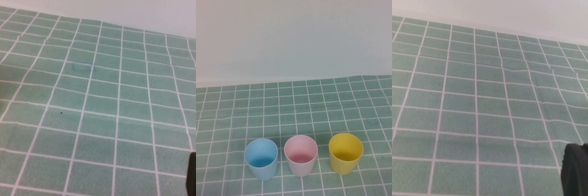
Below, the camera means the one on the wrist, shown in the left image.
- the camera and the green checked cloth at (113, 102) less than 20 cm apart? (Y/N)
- N
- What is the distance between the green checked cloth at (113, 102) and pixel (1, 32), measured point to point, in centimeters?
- I get 27.3 cm.
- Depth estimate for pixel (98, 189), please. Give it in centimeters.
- Estimated at 25.5 cm.
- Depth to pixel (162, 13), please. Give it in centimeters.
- Maybe 54.2 cm.
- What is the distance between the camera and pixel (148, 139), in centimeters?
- 31.5 cm or so.
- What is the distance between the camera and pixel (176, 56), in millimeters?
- 497 mm or so.
